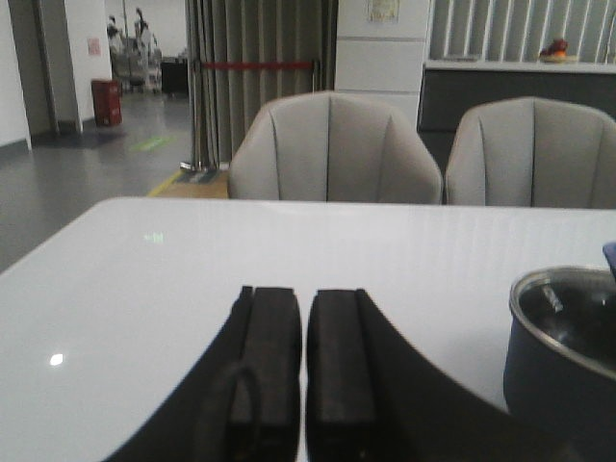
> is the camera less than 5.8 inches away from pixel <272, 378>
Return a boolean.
True
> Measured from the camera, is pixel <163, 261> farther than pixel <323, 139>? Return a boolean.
False
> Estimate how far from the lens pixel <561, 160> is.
44.4 inches.
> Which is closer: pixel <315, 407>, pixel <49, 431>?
Pixel <315, 407>.
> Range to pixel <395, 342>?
3.5 inches.
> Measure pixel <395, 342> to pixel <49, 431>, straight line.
14.3 inches.
